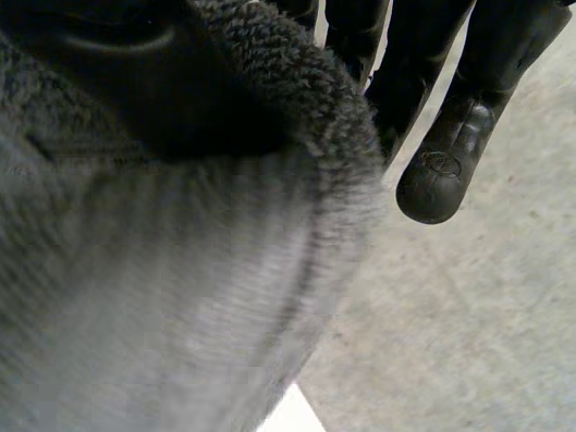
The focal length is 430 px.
Distance of pixel (x=503, y=377) from camera < 40 centimetres?
=> No
Compute the depth of pixel (x=534, y=275) in camera coordinates. Measure in centimeters. Roughly is fine.
=> The depth is 59 centimetres.
Pixel (x=486, y=276) is how far from the camera (centimeters)? Roughly is fine.
=> About 61 centimetres.
At what distance from the camera does pixel (x=554, y=139) appear (centimeters)? Roughly is fine.
=> About 57 centimetres from the camera.
Distance from camera to pixel (x=498, y=214): does it exceed 40 centimetres?
=> Yes
